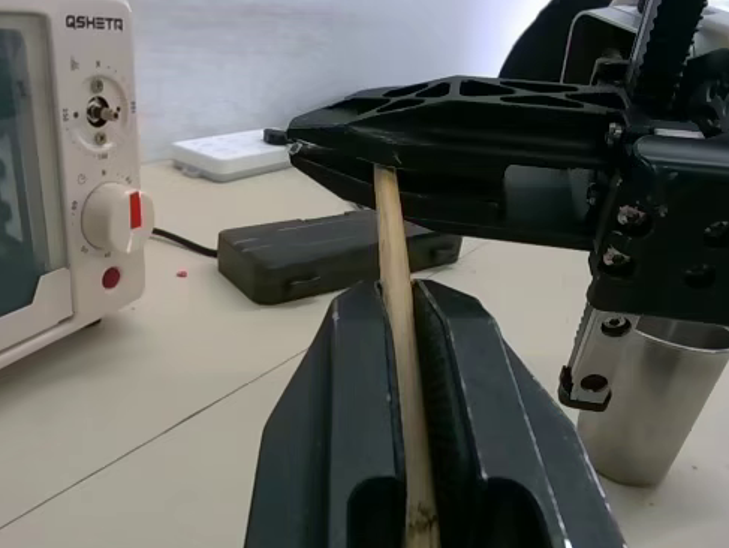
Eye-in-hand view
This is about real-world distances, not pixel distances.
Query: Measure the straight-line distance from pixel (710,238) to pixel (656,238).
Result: 1.0 centimeters
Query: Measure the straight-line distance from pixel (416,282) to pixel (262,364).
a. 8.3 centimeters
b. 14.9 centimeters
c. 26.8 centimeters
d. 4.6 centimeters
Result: c
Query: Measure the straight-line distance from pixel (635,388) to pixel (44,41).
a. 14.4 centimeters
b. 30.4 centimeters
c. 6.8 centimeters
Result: b
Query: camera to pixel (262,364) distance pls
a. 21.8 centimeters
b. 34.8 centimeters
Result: b
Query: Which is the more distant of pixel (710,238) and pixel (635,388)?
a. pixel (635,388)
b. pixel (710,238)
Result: a
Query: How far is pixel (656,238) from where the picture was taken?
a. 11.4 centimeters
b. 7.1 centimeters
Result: a
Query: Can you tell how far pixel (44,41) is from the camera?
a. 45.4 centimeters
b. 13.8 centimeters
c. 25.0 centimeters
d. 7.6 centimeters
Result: c
